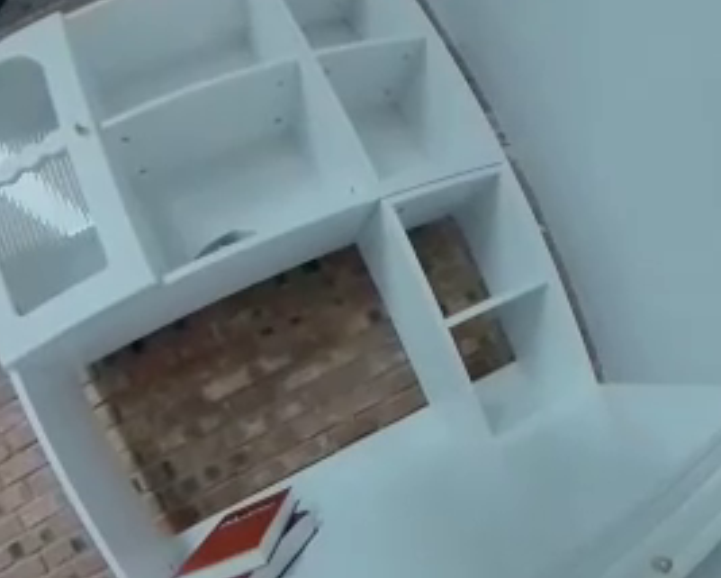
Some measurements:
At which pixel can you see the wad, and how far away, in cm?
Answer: Not in frame
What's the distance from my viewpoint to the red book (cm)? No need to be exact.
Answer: 56
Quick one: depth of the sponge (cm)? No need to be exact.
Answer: Not in this picture
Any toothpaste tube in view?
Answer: No
